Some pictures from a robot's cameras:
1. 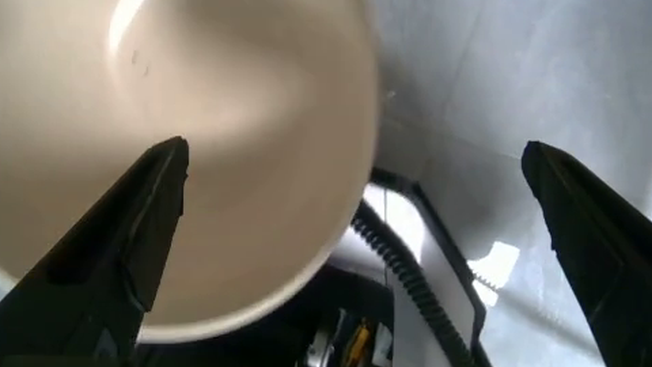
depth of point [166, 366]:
52.9 cm
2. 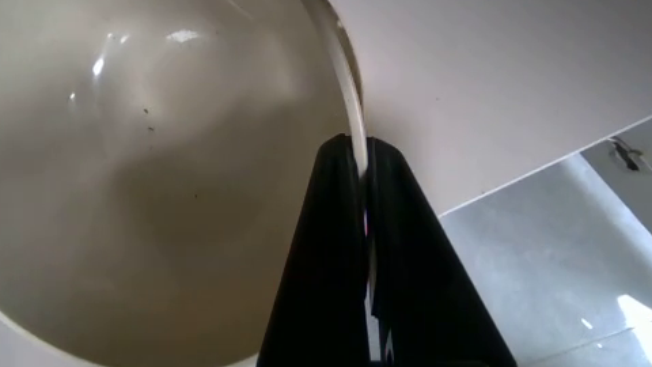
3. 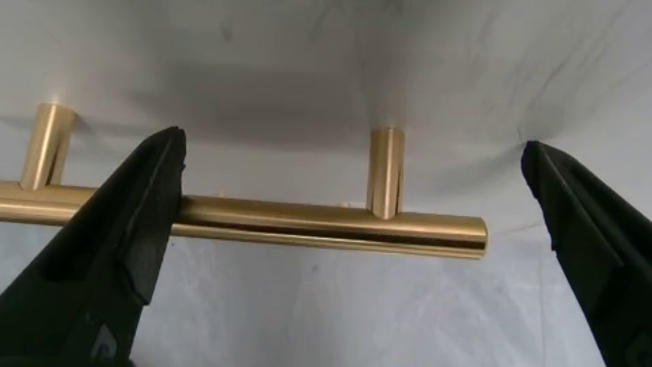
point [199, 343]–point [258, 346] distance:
6.8 cm
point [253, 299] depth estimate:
52.8 cm
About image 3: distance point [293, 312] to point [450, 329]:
18.5 cm
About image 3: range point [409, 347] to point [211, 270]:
24.8 cm
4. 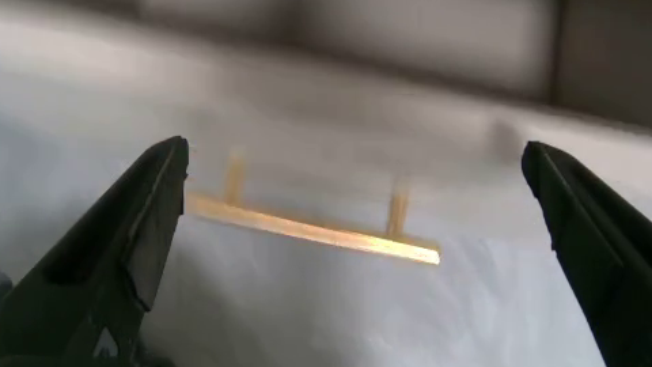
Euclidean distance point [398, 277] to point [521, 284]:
18.6 cm
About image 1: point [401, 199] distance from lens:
43.5 cm
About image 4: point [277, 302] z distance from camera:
65.5 cm
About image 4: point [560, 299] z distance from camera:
67.6 cm
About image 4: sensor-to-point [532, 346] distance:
65.4 cm
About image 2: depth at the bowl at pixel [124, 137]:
18.0 cm
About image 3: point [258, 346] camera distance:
51.8 cm
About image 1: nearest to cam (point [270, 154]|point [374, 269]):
point [270, 154]
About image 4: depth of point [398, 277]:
66.6 cm
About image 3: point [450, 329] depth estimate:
52.9 cm
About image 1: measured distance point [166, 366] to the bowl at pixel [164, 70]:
45.7 cm
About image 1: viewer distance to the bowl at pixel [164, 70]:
17.2 cm
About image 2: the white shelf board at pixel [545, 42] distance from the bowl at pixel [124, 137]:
17.9 cm
